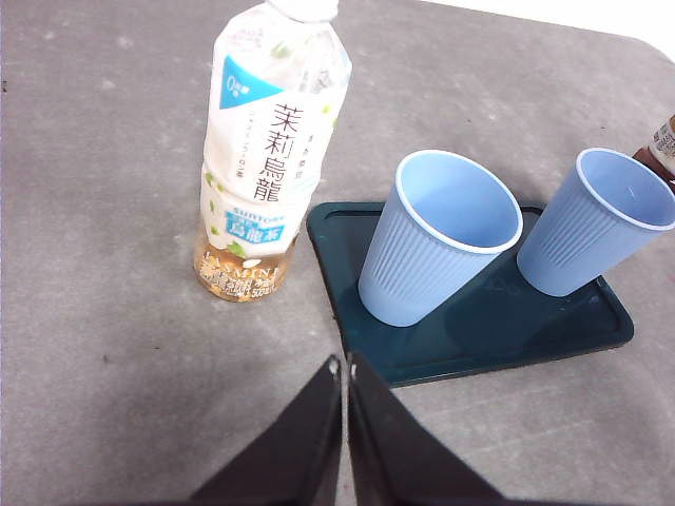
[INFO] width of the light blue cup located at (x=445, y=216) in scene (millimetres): 72
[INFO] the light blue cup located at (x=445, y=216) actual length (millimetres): 117
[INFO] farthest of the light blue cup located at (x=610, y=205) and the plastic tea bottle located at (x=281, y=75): light blue cup
